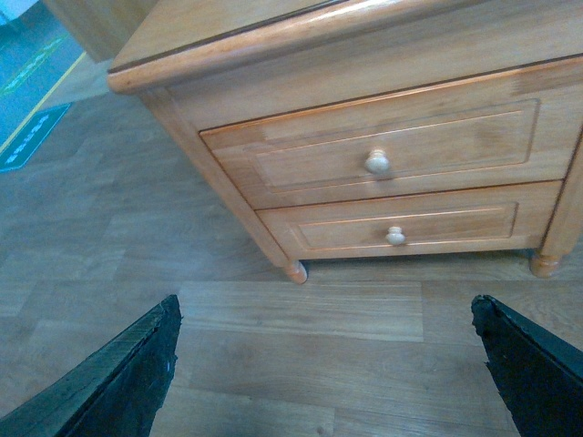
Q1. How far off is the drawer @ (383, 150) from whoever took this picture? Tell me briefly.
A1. In camera coordinates, the drawer @ (383, 150) has a depth of 39.0 cm.

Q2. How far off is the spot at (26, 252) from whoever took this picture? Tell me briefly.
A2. In camera coordinates, the spot at (26, 252) has a depth of 115.6 cm.

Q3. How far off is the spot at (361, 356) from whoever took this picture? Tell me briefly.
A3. In camera coordinates, the spot at (361, 356) has a depth of 60.9 cm.

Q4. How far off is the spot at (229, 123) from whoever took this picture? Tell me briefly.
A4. In camera coordinates, the spot at (229, 123) has a depth of 39.3 cm.

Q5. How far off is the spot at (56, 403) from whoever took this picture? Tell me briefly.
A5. In camera coordinates, the spot at (56, 403) has a depth of 6.2 cm.

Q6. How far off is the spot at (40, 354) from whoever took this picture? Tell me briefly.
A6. In camera coordinates, the spot at (40, 354) has a depth of 87.1 cm.

